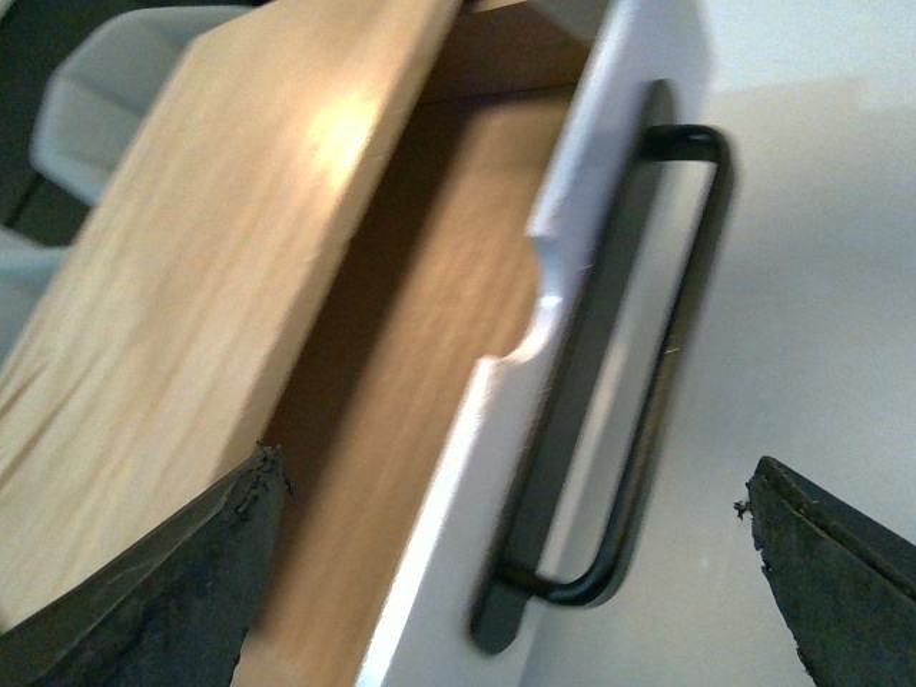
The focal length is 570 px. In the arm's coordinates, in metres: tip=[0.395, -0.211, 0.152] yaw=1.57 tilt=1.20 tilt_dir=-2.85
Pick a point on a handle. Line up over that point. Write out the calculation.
Handle: pixel (659, 359)
Where the gripper would land: (645, 553)
Offset right in the picture ≈ 0.015 m
Offset up in the picture ≈ 0.053 m
Picture right, in the arm's axes = (cos(yaw), sin(yaw)) = (cos(1.57), sin(1.57)) = (0.001, 1.000)
Picture up, in the arm's axes = (-sin(yaw), cos(yaw)) = (-1.000, 0.001)
Move = offset right × picture right + offset up × picture up = 0.015 × (0.001, 1.000) + 0.053 × (-1.000, 0.001) = (-0.053, 0.015) m
Target = tip + move = (0.395, -0.211) + (-0.053, 0.015) = (0.342, -0.196) m
Length of the move = √((-0.053)² + 0.015²) = 0.055 m
Already lined up (within 0.02 m)? 0.055 ≥ 0.02, so no
